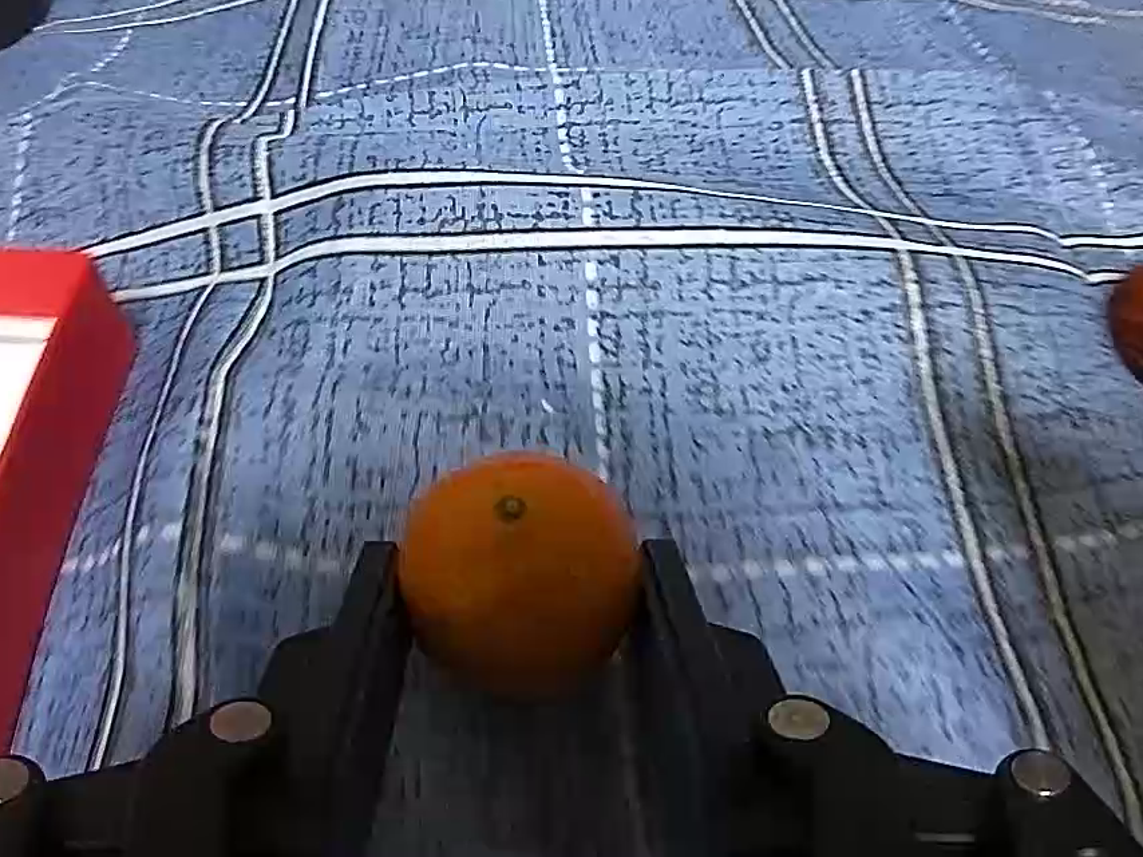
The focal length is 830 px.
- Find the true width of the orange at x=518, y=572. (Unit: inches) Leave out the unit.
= 1.3
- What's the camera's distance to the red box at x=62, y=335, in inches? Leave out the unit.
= 5.5
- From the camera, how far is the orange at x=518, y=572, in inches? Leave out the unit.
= 4.0
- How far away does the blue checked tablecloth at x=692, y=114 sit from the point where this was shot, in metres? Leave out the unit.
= 0.208
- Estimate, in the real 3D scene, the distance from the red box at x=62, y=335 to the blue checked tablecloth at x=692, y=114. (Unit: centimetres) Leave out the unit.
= 16.0
